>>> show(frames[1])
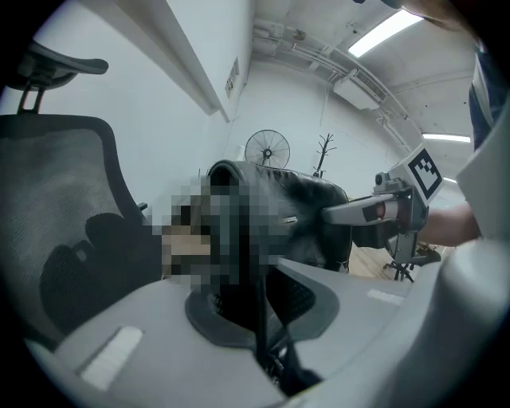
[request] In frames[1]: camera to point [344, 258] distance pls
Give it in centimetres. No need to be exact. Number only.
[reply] 15
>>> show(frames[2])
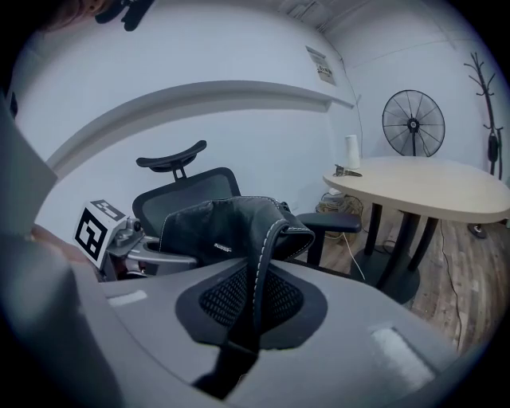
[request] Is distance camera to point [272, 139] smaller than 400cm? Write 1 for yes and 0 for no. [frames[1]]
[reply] 1
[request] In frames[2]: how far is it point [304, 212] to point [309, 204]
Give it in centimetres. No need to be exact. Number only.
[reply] 11
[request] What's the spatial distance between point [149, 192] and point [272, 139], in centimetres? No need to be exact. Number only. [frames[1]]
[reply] 172
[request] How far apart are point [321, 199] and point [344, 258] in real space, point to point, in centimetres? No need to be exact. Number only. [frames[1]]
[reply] 10
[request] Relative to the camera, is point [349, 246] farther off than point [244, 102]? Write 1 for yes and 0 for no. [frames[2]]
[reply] 1
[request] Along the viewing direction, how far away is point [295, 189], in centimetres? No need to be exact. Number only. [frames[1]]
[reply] 15
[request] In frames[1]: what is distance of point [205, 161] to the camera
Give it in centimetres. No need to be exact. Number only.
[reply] 156
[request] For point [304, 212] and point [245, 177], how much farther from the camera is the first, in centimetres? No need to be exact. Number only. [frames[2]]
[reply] 33
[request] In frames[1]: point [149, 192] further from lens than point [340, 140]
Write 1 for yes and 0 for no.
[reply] 0
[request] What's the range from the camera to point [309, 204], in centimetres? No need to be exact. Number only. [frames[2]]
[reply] 125
